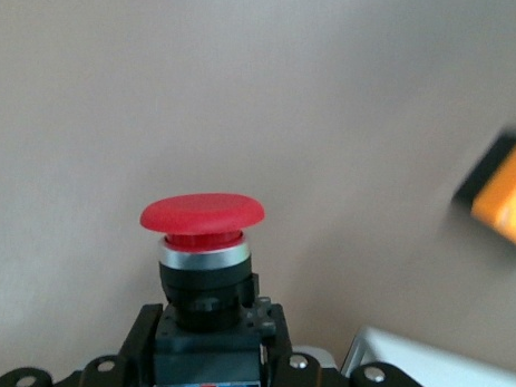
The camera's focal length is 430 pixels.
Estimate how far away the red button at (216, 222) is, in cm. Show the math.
Physical size ≈ 3.9 cm
Opposite edges: (140, 222), (258, 222)
Apparent size = 258 - 140 = 118 px
Distance from the camera = focal length × physical size / apparent size = 430 × 3.9 / 118 = 14.2 cm
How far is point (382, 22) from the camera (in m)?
0.332
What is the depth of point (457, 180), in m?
0.356
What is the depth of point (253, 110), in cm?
34.5
